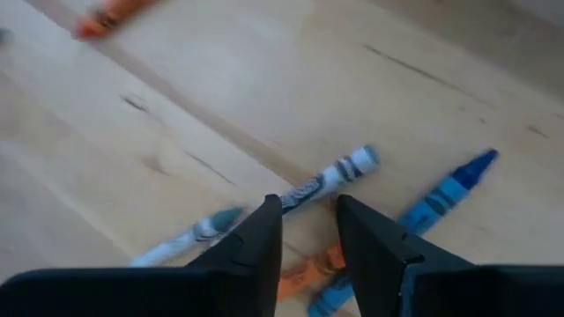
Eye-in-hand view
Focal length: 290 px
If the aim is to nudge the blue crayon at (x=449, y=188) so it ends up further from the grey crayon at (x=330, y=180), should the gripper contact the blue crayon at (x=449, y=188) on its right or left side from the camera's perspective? Left.
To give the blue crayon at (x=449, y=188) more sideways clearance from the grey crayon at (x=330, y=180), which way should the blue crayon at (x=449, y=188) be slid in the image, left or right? Right.
